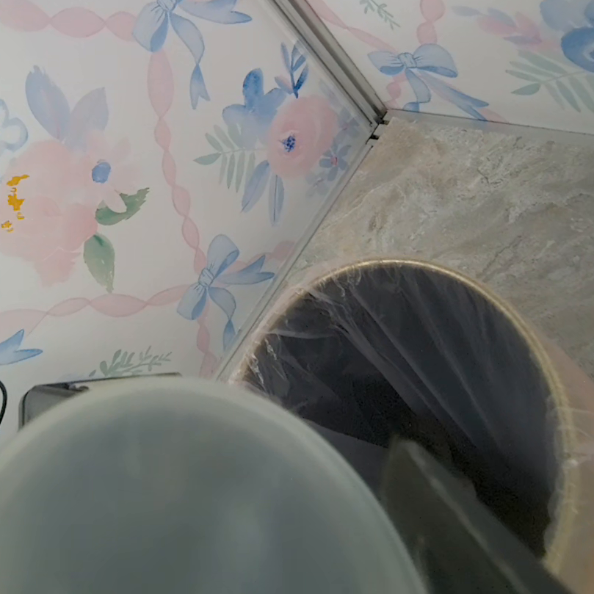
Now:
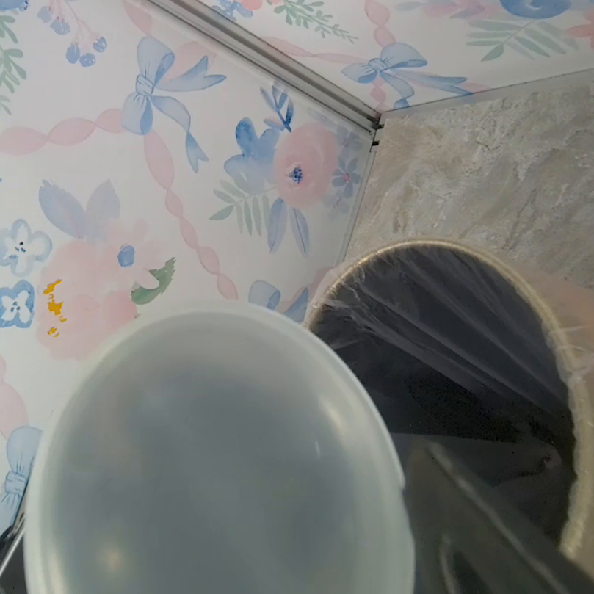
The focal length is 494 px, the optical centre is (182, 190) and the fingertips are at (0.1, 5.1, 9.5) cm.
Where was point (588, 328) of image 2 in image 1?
[591, 414]
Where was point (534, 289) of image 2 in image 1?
[549, 359]
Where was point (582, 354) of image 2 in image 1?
[585, 439]
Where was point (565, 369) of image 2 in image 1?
[563, 449]
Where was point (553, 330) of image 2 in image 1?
[561, 406]
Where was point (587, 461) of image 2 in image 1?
[561, 543]
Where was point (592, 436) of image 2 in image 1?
[573, 522]
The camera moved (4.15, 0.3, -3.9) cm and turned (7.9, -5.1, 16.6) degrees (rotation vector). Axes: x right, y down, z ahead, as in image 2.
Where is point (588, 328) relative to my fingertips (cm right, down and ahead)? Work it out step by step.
Same point in image 1: (591, 414)
Lens distortion: small
With the camera's turn undone = (591, 414) rotated by (-7.9, 5.1, -16.6) degrees = (768, 369)
Disparity in x = 768 - 588 = 180 px
Pixels from centre = 768 - 182 = 586 px
Depth = (focal length * move right - pixels from centre * move ahead) / disparity = (494 * 4.15 - 586 * (-3.9)) / 180 = (2050.1 - (-2285.4)) / 180 = 4335.5 / 180 = 24.1 cm
Right of the camera ≈ 19.9 cm
Down from the camera ≈ 6.3 cm
From the fingertips = (right, down, depth) - fingertips = (19.9, 6.3, 24.1) - (0.1, 5.1, 9.5) = (19.8, 1.2, 14.6) cm
Between the fingers? no
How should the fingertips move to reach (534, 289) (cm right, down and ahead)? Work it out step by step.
Same point in image 1: (549, 359)
Lens distortion: small
With the camera's turn undone = (549, 359) rotated by (-7.9, 5.1, -16.6) degrees = (690, 319)
Disparity in x = 690 - 534 = 156 px
Pixels from centre = 690 - 182 = 508 px
Depth = (focal length * move right - pixels from centre * move ahead) / disparity = (494 * 4.15 - 508 * (-3.9)) / 156 = (2050.1 - (-1981.2)) / 156 = 4031.3 / 156 = 25.8 cm
Right of the camera ≈ 18.5 cm
Down from the camera ≈ 4.8 cm
From the fingertips = (right, down, depth) - fingertips = (18.5, 4.8, 25.8) - (0.1, 5.1, 9.5) = (18.4, -0.3, 16.3) cm
Between the fingers? no
